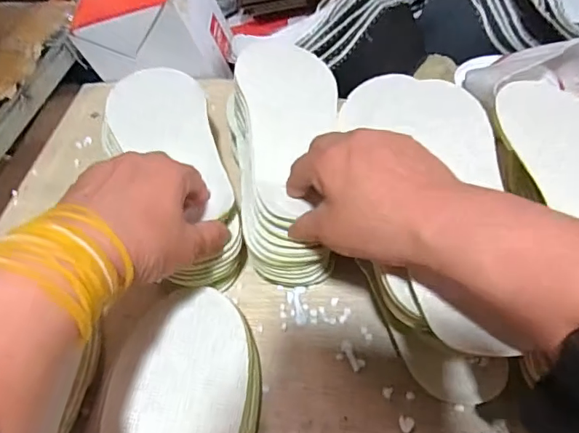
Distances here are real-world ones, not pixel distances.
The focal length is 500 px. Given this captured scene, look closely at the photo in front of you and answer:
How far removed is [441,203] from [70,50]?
50.1 cm

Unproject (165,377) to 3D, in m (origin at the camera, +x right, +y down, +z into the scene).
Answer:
(-0.077, 0.100, 0.307)

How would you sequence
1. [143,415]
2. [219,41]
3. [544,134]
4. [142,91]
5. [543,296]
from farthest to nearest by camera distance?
[219,41] > [142,91] > [544,134] > [143,415] > [543,296]

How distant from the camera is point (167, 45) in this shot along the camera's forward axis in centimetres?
56.0

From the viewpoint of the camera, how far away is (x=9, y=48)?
53.3 centimetres

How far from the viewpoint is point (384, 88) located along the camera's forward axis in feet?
1.36

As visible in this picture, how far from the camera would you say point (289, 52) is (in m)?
0.49

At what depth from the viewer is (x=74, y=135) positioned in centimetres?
55.4

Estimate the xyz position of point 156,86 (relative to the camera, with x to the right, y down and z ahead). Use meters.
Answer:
(-0.122, -0.119, 0.454)

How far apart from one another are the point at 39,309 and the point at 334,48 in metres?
0.41

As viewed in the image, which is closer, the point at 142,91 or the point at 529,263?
the point at 529,263

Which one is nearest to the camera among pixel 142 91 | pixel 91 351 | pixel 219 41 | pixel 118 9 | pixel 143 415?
pixel 143 415

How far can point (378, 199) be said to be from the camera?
248 mm

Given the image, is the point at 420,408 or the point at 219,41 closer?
the point at 420,408

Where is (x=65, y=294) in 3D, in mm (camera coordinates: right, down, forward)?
(-88, 31, 194)

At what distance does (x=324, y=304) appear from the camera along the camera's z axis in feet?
1.21

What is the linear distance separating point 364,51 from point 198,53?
194mm

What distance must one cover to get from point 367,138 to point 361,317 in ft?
0.47

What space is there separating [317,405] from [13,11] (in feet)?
1.93

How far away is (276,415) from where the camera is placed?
31.6 centimetres

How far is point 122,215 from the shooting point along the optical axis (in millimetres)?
234

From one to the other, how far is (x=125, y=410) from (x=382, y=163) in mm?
208

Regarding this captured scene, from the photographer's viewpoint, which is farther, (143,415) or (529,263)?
(143,415)
